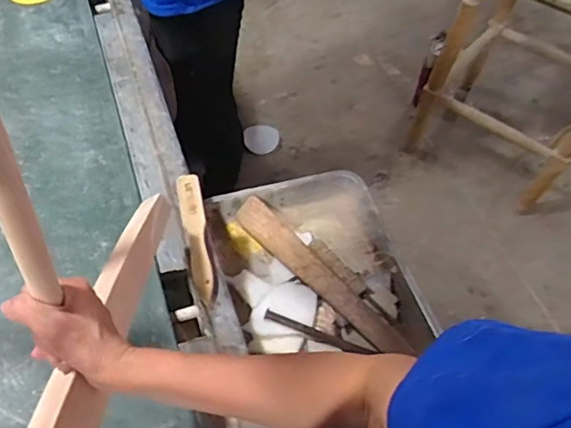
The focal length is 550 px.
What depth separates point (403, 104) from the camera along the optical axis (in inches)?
77.49

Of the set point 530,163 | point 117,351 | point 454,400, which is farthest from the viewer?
point 530,163

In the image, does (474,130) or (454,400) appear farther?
(474,130)

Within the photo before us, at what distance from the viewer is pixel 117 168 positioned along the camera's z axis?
833 mm

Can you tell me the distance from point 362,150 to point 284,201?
2.916 feet

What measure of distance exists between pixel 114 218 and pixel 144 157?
123 mm

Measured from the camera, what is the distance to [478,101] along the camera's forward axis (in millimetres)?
1990

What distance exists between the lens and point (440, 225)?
1690 millimetres

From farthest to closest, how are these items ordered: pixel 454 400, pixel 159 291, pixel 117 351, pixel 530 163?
pixel 530 163 → pixel 159 291 → pixel 117 351 → pixel 454 400

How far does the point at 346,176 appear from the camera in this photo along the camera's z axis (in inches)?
37.68

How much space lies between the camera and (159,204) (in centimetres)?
67.7

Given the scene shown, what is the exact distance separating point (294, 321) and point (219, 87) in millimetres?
620

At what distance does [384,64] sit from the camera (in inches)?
77.14

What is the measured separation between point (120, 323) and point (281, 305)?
34.3 cm

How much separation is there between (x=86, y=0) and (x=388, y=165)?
1010 millimetres

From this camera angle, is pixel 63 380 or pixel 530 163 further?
pixel 530 163

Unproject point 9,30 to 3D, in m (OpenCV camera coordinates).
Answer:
(-0.520, -0.348, 0.987)

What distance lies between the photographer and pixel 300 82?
1906 millimetres

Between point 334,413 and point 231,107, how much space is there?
3.270 feet

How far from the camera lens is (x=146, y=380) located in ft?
1.342

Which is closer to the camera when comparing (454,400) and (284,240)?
(454,400)

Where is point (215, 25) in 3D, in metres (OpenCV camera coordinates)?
(-0.142, -0.375, 1.106)

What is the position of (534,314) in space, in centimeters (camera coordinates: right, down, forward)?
(63.7, 26.5, 154.4)
